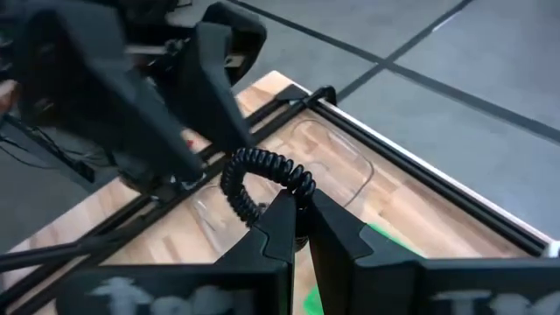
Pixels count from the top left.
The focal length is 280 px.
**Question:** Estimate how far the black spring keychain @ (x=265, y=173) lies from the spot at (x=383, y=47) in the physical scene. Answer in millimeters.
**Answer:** approximately 2379 mm

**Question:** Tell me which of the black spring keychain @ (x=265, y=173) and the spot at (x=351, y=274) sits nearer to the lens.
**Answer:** the spot at (x=351, y=274)

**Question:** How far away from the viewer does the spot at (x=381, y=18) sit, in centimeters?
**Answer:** approximately 243.0 cm

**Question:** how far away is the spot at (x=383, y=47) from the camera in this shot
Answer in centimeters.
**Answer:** approximately 218.0 cm

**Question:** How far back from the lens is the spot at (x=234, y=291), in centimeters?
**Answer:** approximately 3.6 cm

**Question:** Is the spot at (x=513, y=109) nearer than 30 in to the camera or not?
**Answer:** no

